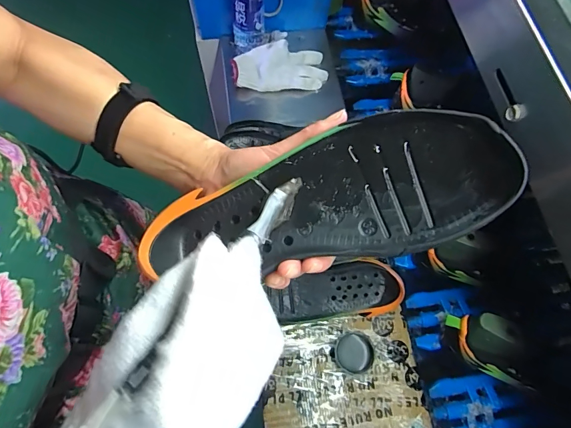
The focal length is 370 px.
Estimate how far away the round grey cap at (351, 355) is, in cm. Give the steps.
Edge pixels: (353, 332), (353, 374)
True size: about 6.4 cm
Apparent size = 374 - 332 = 42 px
Depth = focal length * true size / apparent size = 370 * 6.4 / 42 = 56.4 cm
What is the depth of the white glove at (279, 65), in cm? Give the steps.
Edge pixels: (234, 75), (328, 73)
True size: about 19.1 cm
Apparent size = sqrt((328 - 234)^2 + (75 - 73)^2) = 94 px
Depth = focal length * true size / apparent size = 370 * 19.1 / 94 = 75.2 cm
